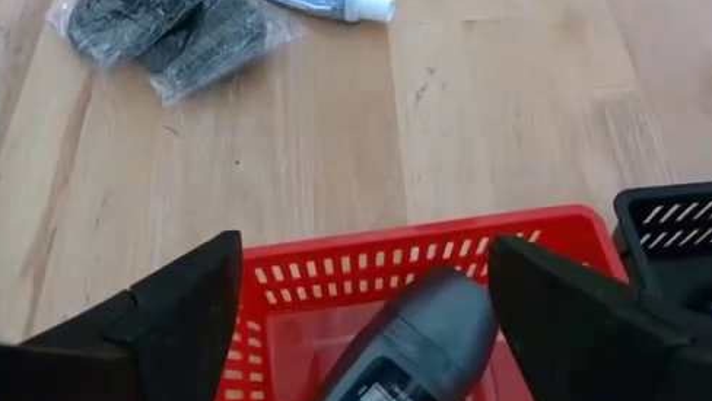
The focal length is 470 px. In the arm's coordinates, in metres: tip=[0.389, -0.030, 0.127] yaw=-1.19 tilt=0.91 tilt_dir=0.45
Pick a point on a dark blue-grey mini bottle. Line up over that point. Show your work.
Dark blue-grey mini bottle: at (409, 356)
Where the gripper would land: (361, 329)
Gap right in the image ≈ 0.016 m
Gap up in the image ≈ -0.012 m
Image right, in the arm's axes = (cos(yaw), sin(yaw)) = (cos(-1.19), sin(-1.19)) = (0.372, -0.928)
Image up, in the arm's axes = (-sin(yaw), cos(yaw)) = (0.928, 0.372)
Move = gap right × image right + gap up × image up = 0.016 × (0.372, -0.928) + (-0.012) × (0.928, 0.372) = (-0.005, -0.019) m
Target = tip + move = (0.389, -0.030) + (-0.005, -0.019) = (0.384, -0.049) m
Distance to move = √((-0.005)² + (-0.019)²) = 0.01965 m
Lined up already (within 0.02 m)? 0.01965 < 0.02, so yes
